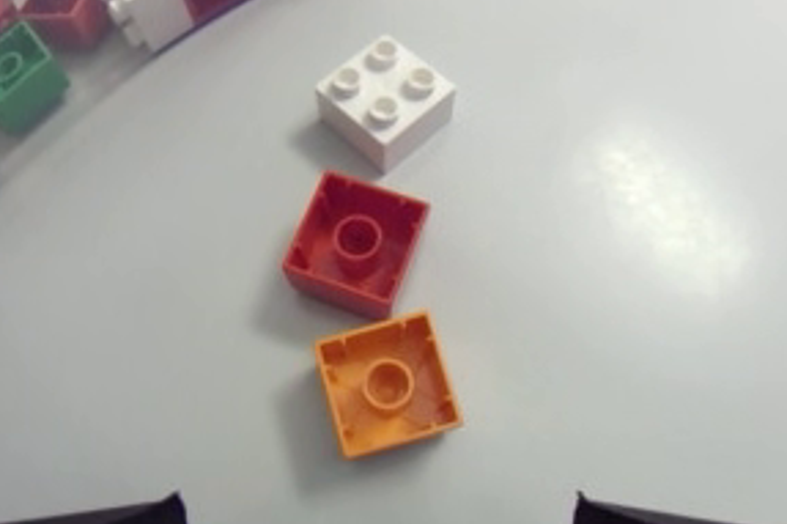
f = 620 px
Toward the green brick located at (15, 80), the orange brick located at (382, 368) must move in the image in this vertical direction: up.
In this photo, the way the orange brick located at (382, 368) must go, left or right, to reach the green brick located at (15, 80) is left.
